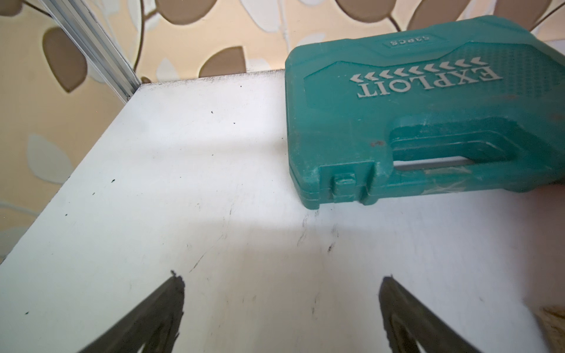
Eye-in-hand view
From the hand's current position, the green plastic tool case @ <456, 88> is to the right.
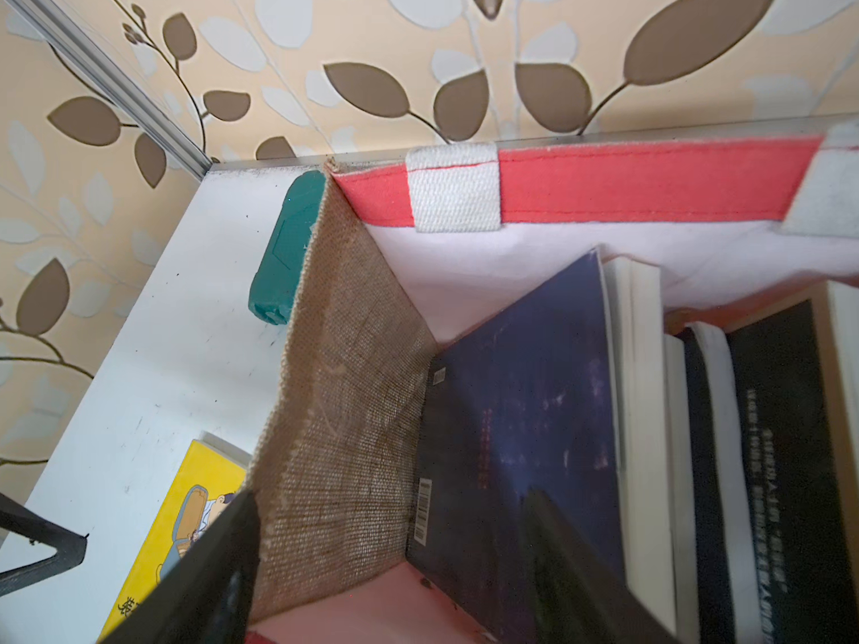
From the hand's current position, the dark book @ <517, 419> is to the right.
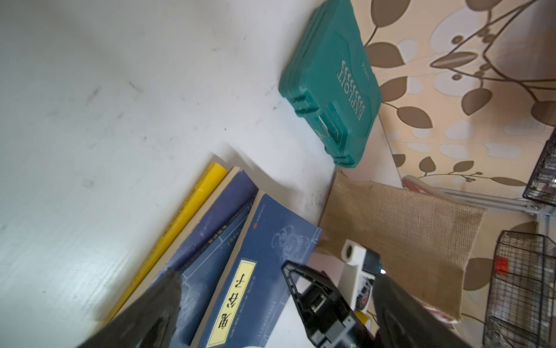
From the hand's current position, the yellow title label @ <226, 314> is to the left.
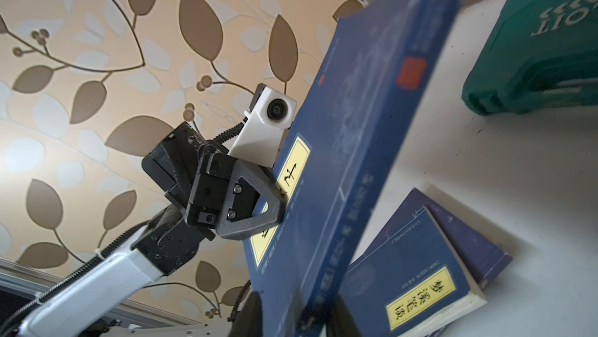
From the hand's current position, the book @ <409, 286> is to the right.
